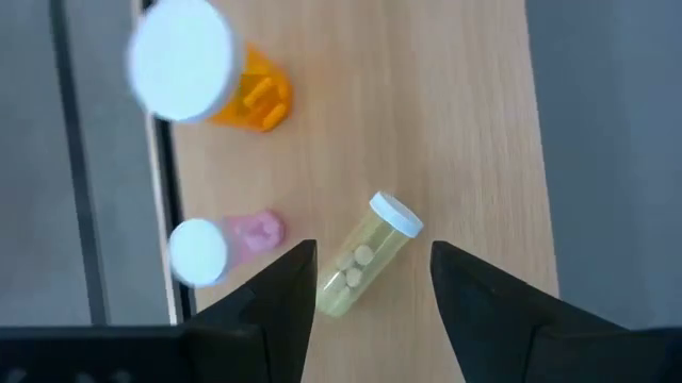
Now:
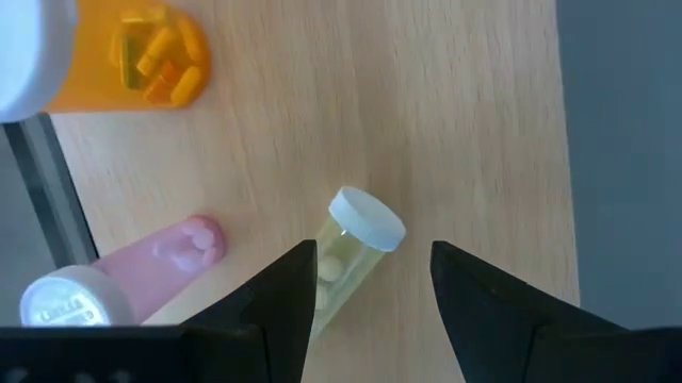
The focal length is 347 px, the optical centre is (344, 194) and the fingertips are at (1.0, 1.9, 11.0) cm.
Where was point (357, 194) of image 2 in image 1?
[389, 197]
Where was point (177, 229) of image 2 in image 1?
[253, 217]
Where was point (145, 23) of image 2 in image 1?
[254, 75]
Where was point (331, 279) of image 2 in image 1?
[363, 262]
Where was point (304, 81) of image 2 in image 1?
[357, 118]
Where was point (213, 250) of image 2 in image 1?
[277, 235]
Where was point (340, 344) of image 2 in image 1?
[365, 325]
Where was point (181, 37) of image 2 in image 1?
[276, 84]
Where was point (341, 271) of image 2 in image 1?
[371, 256]
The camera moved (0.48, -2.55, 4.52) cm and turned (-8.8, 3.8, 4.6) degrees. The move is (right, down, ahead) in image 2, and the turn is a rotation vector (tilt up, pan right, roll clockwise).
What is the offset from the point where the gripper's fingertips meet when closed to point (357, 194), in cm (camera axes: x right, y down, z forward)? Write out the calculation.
In image 1: (389, 197)
Lens distortion: small
Corrected for the turn = (389, 197) rotated by (8.8, -3.8, -4.6) degrees = (364, 141)
Parallax in y = 141 - 194 = -53 px
Pixels from centre = 141 - 194 = -53 px
Depth = (focal length × move down - pixels from centre × move ahead) / parallax = (347 × (-2.55) - (-53) × 4.52) / (-53) = (-884.85 - (-239.56)) / (-53) = -645.29 / (-53) = 12.2 cm
Right of the camera = (x - centre x) × depth / focal length = (357 - 344) × 12.2 / 347 = 0.5 cm
Down from the camera = (y - centre y) × depth / focal length = (194 - 194) × 12.2 / 347 = 0.0 cm
From the fingertips = (right, down, depth) - fingertips = (0.5, 0.0, 12.2) - (1.0, 1.9, 11.0) = (-0.5, -1.9, 1.2) cm
Between the fingers? no
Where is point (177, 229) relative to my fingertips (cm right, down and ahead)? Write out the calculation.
In image 1: (253, 217)
Lens distortion: small
Corrected for the turn = (253, 217) rotated by (8.8, -3.8, -4.6) degrees = (228, 172)
Parallax in y = 172 - 229 = -57 px
Pixels from centre = 172 - 194 = -22 px
Depth = (focal length × move down - pixels from centre × move ahead) / parallax = (347 × (-2.55) - (-22) × 4.52) / (-57) = (-884.85 - (-99.44)) / (-57) = -785.41 / (-57) = 13.8 cm
Right of the camera = (x - centre x) × depth / focal length = (177 - 344) × 13.8 / 347 = -6.6 cm
Down from the camera = (y - centre y) × depth / focal length = (229 - 194) × 13.8 / 347 = 1.4 cm
From the fingertips = (right, down, depth) - fingertips = (-6.6, 1.4, 13.8) - (1.0, 1.9, 11.0) = (-7.6, -0.5, 2.8) cm
Between the fingers? no
